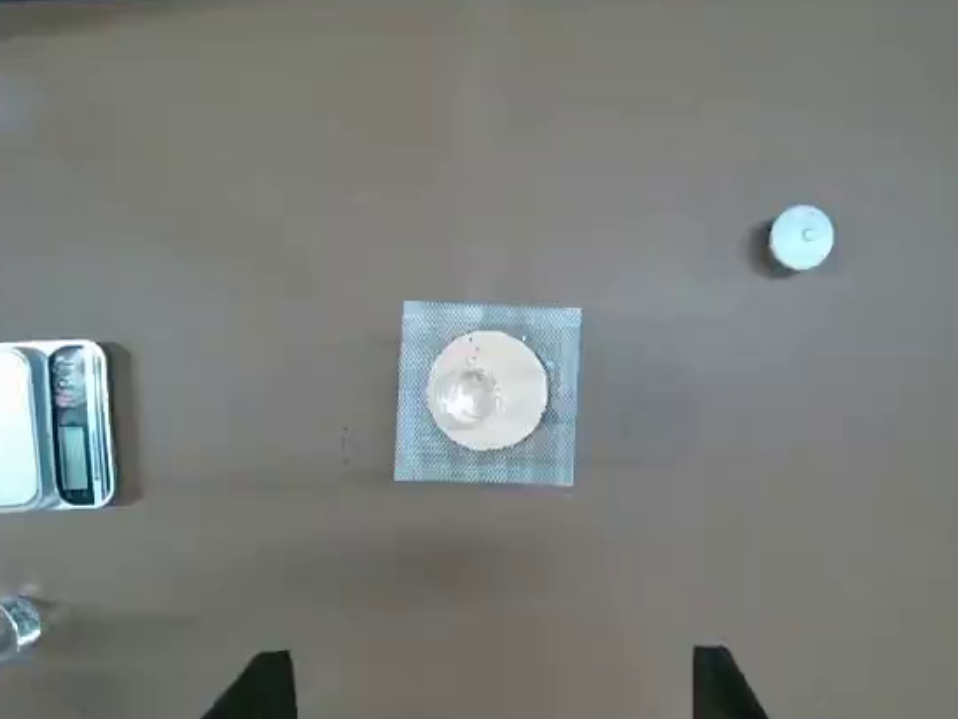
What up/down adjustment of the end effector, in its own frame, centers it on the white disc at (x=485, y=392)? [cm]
Up: 3.4 centimeters.
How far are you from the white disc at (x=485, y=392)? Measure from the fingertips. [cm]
Approx. 31.9 centimeters.
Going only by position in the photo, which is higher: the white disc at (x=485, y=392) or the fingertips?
The white disc at (x=485, y=392).
